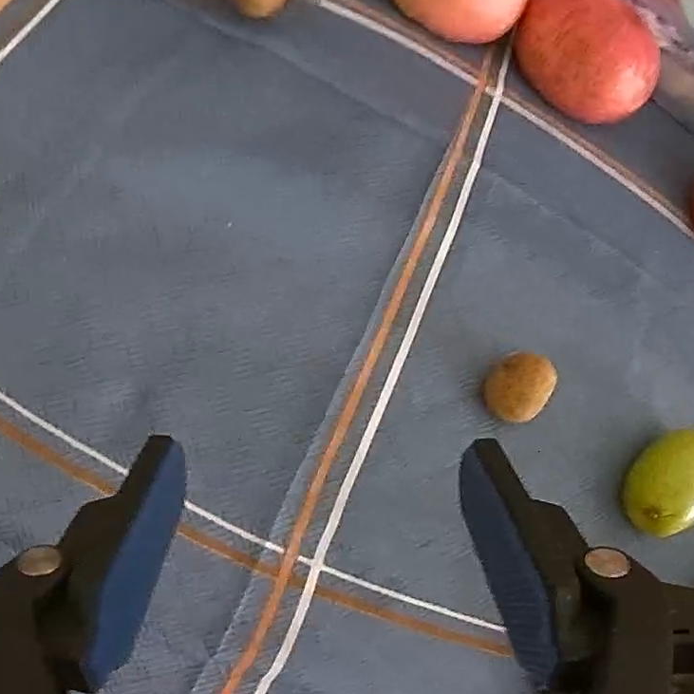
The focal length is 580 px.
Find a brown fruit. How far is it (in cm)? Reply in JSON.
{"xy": [520, 385], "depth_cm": 19.0}
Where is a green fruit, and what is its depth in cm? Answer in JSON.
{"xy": [673, 479], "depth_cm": 18.3}
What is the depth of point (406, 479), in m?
0.187
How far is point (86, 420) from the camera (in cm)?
16.6
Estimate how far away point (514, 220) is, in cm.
23.1
